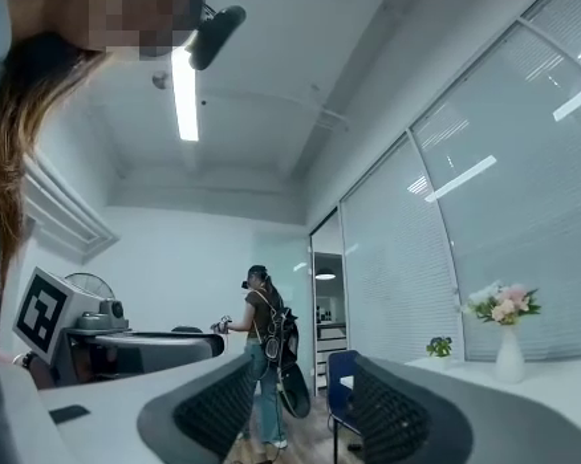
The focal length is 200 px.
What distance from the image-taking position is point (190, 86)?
56.18 inches

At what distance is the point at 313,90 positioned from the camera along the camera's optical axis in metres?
2.06

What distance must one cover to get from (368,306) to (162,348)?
1.67 m

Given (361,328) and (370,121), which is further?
(370,121)

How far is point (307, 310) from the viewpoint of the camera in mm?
2515

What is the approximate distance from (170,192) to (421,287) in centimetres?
320.8

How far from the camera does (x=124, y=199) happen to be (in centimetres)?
250.7

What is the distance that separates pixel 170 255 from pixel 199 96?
1970mm

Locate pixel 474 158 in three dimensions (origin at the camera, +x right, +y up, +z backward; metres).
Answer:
(0.971, 0.430, -0.829)

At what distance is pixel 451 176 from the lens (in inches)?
38.20

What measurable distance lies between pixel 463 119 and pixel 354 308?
163.9 cm

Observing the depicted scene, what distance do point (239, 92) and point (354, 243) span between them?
2.11m

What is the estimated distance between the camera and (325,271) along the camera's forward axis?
2830 millimetres

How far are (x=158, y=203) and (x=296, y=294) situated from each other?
235.3 centimetres

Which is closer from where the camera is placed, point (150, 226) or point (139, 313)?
point (139, 313)

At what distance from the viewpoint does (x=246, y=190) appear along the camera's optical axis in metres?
3.08

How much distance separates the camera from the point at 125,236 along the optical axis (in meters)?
2.32

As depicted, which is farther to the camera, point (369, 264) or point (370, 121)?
point (370, 121)

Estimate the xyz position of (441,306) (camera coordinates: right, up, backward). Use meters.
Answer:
(0.848, -0.399, -0.908)

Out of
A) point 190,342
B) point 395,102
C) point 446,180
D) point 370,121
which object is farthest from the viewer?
point 370,121

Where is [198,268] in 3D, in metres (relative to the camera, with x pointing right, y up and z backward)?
(-1.183, -0.445, -2.412)

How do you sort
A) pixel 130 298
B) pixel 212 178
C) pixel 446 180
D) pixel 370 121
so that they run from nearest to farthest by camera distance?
pixel 446 180 < pixel 370 121 < pixel 130 298 < pixel 212 178

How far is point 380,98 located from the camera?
1680mm
